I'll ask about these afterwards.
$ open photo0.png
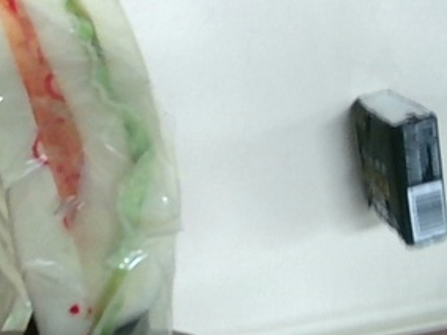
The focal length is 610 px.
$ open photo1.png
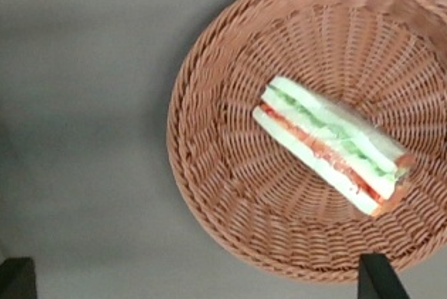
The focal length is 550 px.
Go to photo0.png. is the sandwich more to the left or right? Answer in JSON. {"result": "left"}
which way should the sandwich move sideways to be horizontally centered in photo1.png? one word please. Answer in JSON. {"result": "left"}
